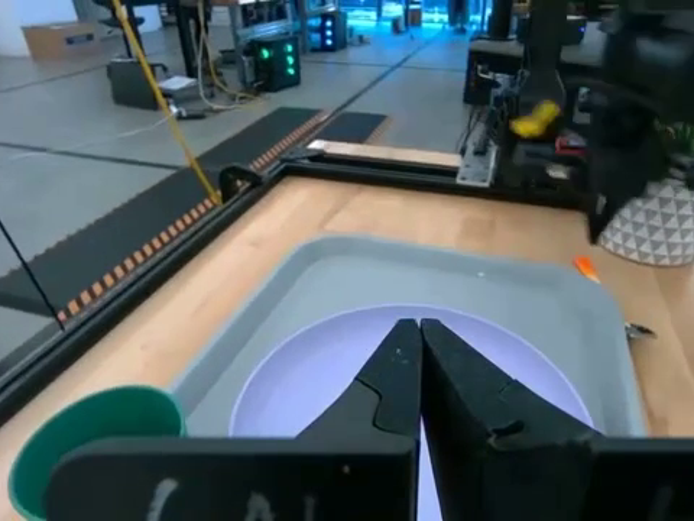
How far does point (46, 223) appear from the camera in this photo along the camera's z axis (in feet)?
7.531

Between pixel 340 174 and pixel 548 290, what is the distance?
0.385 m

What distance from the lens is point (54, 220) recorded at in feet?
7.572

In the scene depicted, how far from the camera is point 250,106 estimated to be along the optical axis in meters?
3.977

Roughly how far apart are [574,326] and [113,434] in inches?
15.88

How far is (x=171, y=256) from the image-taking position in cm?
54.8

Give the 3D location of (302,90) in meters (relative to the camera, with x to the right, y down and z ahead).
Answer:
(-0.406, -1.586, 4.411)

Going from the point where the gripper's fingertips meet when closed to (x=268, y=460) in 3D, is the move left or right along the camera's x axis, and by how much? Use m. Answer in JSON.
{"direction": "left", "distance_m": 0.022}

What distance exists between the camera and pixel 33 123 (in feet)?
11.927

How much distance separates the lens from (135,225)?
2.246 m

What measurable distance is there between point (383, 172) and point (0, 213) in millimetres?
2424

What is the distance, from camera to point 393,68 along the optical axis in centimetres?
494.9

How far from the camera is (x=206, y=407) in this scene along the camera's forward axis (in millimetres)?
376

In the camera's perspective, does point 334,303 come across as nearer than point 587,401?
No

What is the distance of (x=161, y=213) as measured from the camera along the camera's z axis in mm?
2349

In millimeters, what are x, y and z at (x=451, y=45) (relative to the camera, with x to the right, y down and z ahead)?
(1239, -2530, 5454)

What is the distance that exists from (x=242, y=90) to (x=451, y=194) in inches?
159.08

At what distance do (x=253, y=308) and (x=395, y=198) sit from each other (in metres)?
0.327

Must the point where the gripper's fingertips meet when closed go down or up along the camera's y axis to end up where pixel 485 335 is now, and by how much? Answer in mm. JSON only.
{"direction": "down", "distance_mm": 48}

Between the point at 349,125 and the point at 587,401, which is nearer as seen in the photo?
the point at 587,401

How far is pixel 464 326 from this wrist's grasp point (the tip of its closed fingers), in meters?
0.339

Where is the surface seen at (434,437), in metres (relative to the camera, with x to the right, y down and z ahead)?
(0.016, 0.032, 0.084)

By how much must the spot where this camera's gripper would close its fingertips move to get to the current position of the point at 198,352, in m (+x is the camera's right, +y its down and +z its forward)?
(-0.141, 0.058, 0.294)

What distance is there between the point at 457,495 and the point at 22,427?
15.96 inches

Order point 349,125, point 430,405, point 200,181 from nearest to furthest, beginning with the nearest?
point 430,405 < point 200,181 < point 349,125

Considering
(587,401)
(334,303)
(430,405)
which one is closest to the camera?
(430,405)

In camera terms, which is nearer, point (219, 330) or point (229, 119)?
point (219, 330)
